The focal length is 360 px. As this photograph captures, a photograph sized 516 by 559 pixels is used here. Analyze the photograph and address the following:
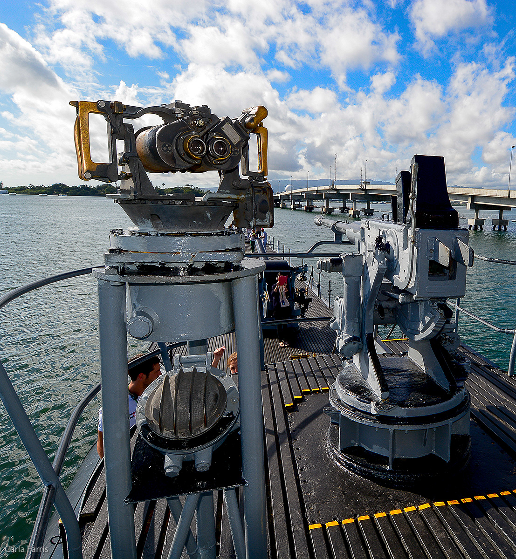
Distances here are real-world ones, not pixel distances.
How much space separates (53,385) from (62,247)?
26803 millimetres

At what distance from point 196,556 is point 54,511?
2.98 m

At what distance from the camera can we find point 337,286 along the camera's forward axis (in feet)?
64.4

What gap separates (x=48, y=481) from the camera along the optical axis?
1683 mm

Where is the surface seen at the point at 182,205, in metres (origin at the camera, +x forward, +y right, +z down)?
(1.64, -0.34, -0.33)

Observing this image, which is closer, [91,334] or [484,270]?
[91,334]

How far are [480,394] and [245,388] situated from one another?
4488mm

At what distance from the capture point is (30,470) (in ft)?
23.4

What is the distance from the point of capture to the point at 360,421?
3.66 metres

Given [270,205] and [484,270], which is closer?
[270,205]

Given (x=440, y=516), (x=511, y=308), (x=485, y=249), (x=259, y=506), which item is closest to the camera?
(x=259, y=506)

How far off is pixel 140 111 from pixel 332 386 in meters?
3.62

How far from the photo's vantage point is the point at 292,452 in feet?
12.8

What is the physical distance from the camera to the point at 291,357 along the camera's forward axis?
6273 mm

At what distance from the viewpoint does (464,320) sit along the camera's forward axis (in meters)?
15.2

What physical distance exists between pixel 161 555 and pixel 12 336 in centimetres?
1307

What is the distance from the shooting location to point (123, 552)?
5.65 ft

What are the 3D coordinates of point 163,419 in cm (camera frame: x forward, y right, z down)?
(171, -44, 66)

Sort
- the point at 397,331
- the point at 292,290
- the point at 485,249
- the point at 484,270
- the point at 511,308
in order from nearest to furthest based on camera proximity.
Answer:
the point at 292,290 < the point at 397,331 < the point at 511,308 < the point at 484,270 < the point at 485,249

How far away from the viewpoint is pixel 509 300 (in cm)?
1762

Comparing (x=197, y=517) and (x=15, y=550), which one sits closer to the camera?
(x=197, y=517)

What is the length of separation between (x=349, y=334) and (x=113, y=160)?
310 cm

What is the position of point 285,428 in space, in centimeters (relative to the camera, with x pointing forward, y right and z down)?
(429, 32, 175)
